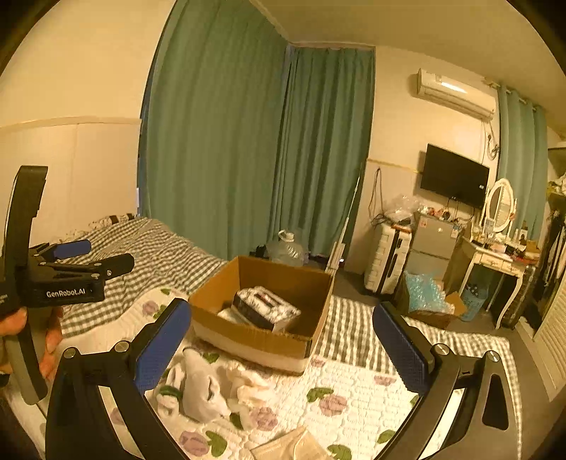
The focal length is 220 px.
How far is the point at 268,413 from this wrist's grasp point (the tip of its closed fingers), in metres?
0.262

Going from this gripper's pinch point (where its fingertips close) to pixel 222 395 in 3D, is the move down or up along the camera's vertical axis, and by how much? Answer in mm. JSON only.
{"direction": "down", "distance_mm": 212}

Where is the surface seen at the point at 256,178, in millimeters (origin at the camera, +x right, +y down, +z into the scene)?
(-237, -540, 1954)

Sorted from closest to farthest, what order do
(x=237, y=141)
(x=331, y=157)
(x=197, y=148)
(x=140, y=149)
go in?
(x=140, y=149) → (x=197, y=148) → (x=237, y=141) → (x=331, y=157)

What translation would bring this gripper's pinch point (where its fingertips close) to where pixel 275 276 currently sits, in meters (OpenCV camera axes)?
(-0.016, 0.049, 0.340)

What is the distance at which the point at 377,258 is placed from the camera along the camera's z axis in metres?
1.636

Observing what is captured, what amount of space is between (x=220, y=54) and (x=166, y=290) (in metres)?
1.469

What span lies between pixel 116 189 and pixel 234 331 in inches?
34.21

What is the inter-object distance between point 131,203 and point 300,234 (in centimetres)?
171.3

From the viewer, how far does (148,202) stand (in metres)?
0.923

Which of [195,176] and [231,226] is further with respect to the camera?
[231,226]

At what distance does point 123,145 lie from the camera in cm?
70.7

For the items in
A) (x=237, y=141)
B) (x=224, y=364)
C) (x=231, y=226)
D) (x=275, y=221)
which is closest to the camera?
(x=224, y=364)

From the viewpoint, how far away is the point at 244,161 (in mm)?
1716

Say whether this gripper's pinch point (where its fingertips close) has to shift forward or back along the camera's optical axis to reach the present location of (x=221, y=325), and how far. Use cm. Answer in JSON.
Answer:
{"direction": "forward", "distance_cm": 18.0}

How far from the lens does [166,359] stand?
7.3 cm

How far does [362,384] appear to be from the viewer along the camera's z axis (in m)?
0.303

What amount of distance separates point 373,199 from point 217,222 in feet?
4.655

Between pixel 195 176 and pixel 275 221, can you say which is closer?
pixel 195 176

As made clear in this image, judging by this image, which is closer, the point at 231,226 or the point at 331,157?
the point at 231,226

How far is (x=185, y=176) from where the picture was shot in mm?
1204

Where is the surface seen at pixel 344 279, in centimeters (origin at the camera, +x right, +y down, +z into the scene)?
(59.0, 40.6, 202.4)

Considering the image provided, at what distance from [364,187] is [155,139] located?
1777 millimetres

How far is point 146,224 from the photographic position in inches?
32.38

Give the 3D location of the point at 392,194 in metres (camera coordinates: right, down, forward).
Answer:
(1.026, -0.405, 1.840)

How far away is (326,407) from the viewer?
0.266 m

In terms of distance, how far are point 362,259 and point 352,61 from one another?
6.911 ft
